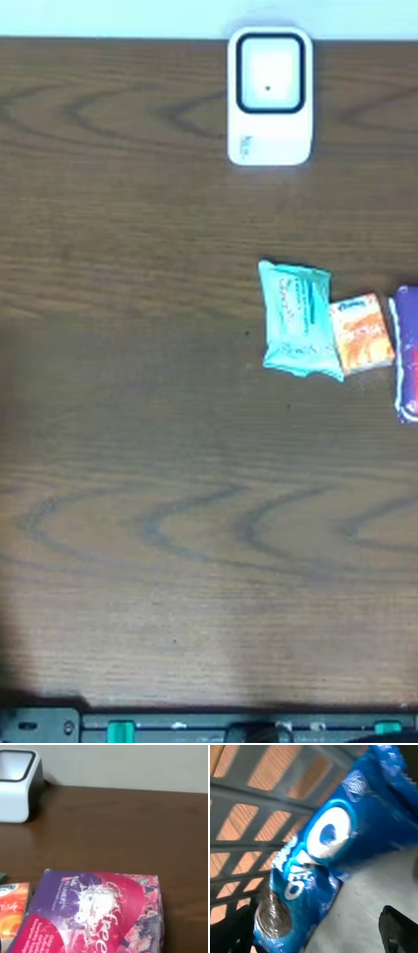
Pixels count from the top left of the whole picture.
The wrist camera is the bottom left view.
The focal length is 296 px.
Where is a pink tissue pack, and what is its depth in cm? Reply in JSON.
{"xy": [88, 938], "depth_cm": 22.2}
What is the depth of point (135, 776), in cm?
58.3
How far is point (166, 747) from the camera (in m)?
0.550
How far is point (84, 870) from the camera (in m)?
0.382
